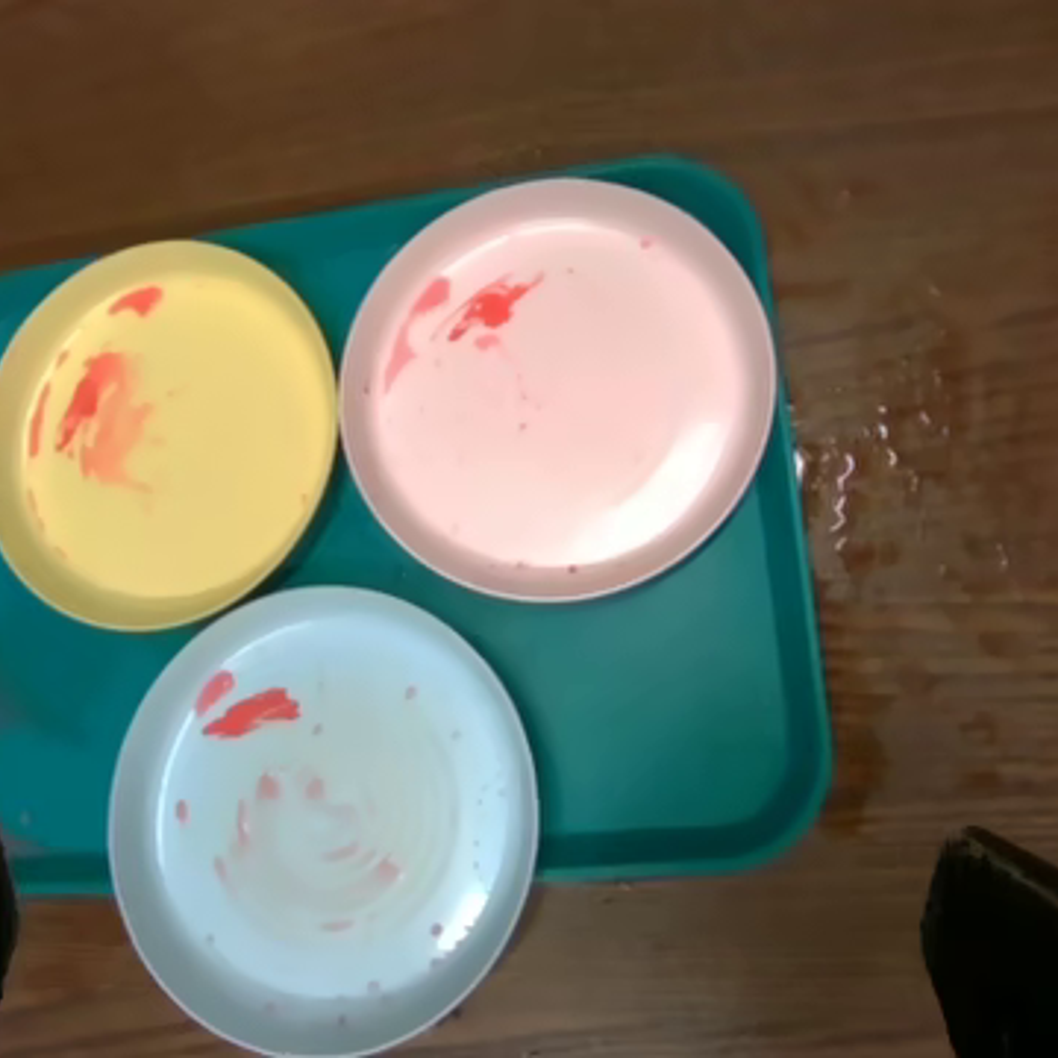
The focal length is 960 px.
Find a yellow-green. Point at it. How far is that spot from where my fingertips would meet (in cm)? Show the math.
Where the fingertips would meet: at (462, 875), depth ≈ 9.5 cm
Yellow-green: at (157, 430), depth ≈ 46.1 cm
Ahead = object depth − fingertip depth = 46.1 − 9.5 = 36.6 cm
Right of the fingertips ≈ -14.8 cm
Down from the fingertips ≈ -8.1 cm
Distance = √(ahead² + right² + down²) = √(36.6² + (-14.8)² + (-8.1)²) = 40.3 cm
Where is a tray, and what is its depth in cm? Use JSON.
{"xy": [695, 739], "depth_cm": 39.1}
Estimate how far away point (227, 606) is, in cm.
42.9
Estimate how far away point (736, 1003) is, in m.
0.373
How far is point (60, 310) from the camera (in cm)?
47.2
